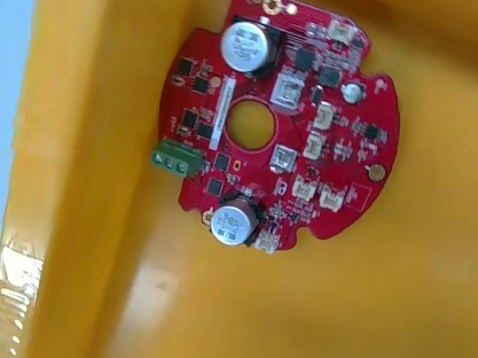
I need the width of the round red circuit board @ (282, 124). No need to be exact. approximately 0.09 m
